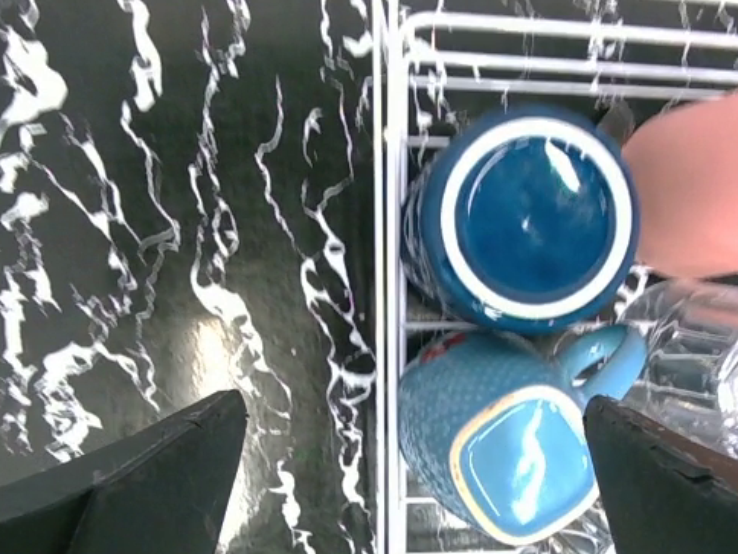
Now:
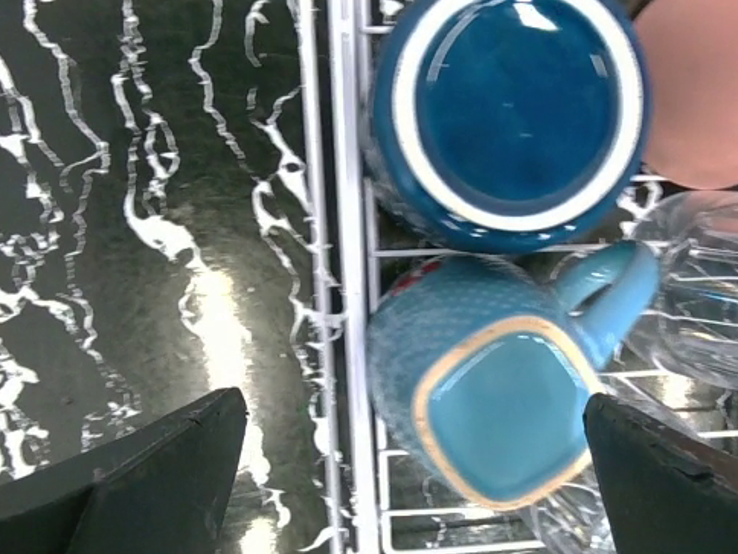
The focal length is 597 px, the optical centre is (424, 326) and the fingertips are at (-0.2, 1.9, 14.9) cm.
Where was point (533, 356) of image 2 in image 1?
[547, 418]
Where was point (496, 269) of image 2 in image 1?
[513, 344]
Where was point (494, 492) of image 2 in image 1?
[514, 529]
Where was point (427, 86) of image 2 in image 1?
[466, 201]
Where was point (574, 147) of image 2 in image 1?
[579, 252]
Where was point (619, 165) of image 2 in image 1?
[614, 268]
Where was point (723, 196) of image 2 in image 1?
[701, 287]
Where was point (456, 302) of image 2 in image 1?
[482, 372]
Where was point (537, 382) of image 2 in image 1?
[550, 439]
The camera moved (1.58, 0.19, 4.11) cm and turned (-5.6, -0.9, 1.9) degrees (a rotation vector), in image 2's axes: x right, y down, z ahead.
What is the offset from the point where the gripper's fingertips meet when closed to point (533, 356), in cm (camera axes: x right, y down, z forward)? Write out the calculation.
In image 1: (547, 418)
Lens distortion: small
Corrected for the turn = (547, 418) rotated by (5.6, 0.9, -1.9) degrees = (558, 355)
Parallax in x = 558 - 533 = 25 px
Pixels from centre = 558 - 424 = 134 px
Depth = (focal length * move right - pixels from centre * move ahead) / parallax = (597 * 1.58 - 134 * 4.11) / 25 = (943.26 - 550.74) / 25 = 392.52 / 25 = 15.7 cm
Right of the camera = (x - centre x) * depth / focal length = (533 - 424) * 15.7 / 597 = 2.9 cm
Down from the camera = (y - centre y) * depth / focal length = (356 - 326) * 15.7 / 597 = 0.8 cm
Offset = (right, down, depth) - fingertips = (2.9, 0.8, 15.7) - (-0.2, 1.9, 14.9) = (3.1, -1.1, 0.8) cm
Between the fingers? maybe
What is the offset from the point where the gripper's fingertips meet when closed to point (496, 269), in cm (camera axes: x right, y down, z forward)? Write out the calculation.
In image 1: (513, 344)
Lens distortion: small
Corrected for the turn = (513, 344) rotated by (5.6, 0.9, -1.9) degrees = (522, 282)
Parallax in x = 522 - 496 = 26 px
Pixels from centre = 522 - 424 = 98 px
Depth = (focal length * move right - pixels from centre * move ahead) / parallax = (597 * 1.58 - 98 * 4.11) / 26 = (943.26 - 402.78) / 26 = 540.48 / 26 = 20.8 cm
Right of the camera = (x - centre x) * depth / focal length = (496 - 424) * 20.8 / 597 = 2.5 cm
Down from the camera = (y - centre y) * depth / focal length = (269 - 326) * 20.8 / 597 = -2.0 cm
Offset = (right, down, depth) - fingertips = (2.5, -2.0, 20.8) - (-0.2, 1.9, 14.9) = (2.7, -3.9, 5.9) cm
Between the fingers? no
